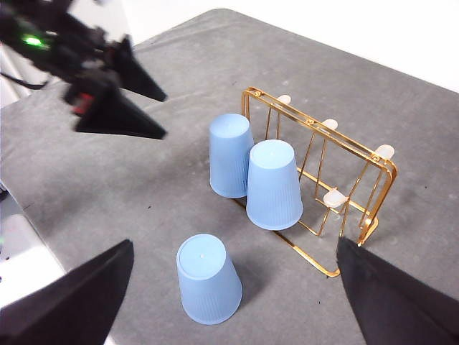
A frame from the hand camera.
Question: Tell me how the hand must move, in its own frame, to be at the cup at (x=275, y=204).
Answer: 5.2 centimetres right; 12.0 centimetres down; 27.2 centimetres forward

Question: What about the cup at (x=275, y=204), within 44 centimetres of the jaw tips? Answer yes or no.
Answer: yes

